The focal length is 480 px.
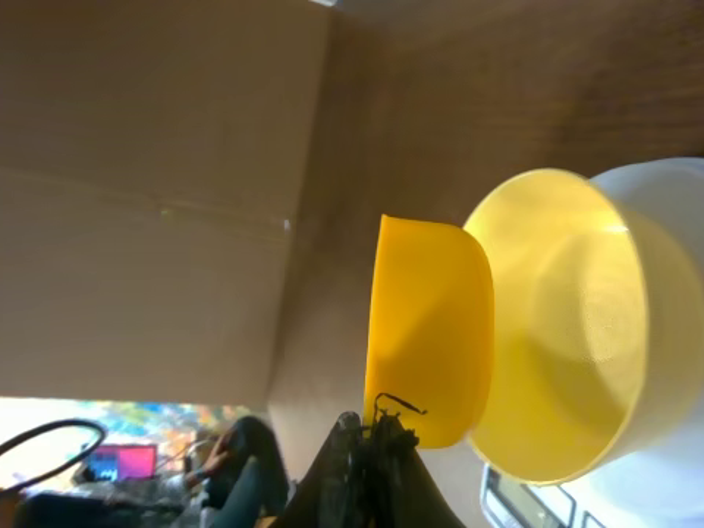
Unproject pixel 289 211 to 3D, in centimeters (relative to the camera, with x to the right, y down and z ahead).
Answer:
(-12.3, -10.3, 95.4)

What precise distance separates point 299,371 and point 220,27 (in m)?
0.61

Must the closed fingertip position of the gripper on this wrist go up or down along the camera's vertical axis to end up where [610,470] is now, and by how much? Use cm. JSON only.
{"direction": "down", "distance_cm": 5.0}

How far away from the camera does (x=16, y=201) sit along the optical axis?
32.82 inches

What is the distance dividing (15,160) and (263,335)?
532 mm

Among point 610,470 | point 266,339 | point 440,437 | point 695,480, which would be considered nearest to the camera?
point 440,437

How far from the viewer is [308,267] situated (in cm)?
81.9

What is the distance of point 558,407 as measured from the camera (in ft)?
0.69

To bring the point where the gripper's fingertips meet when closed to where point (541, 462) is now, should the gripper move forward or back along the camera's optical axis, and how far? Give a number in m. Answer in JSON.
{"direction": "forward", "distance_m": 0.087}

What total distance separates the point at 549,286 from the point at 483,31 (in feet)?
0.85

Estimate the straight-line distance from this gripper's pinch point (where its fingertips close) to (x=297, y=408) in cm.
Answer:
72.9

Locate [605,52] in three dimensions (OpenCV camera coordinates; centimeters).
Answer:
(14.5, -12.2, 26.4)

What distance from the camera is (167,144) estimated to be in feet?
2.85

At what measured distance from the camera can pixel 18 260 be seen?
856mm

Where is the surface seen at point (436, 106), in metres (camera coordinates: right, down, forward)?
(0.081, -0.151, 0.451)

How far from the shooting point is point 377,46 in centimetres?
62.8

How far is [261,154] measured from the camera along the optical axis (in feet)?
3.00

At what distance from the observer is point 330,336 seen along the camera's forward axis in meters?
0.67

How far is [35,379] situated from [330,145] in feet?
2.29

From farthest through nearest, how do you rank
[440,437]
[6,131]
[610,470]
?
1. [6,131]
2. [610,470]
3. [440,437]

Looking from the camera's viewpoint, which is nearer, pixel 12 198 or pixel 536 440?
pixel 536 440

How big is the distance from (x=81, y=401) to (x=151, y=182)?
1.466 ft

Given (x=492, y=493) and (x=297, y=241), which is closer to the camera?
(x=492, y=493)

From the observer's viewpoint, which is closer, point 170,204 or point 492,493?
point 492,493

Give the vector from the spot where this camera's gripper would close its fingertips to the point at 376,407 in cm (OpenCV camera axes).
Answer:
(0.1, -0.2, 1.2)

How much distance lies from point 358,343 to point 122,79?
0.62m

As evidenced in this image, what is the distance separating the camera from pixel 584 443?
0.614ft
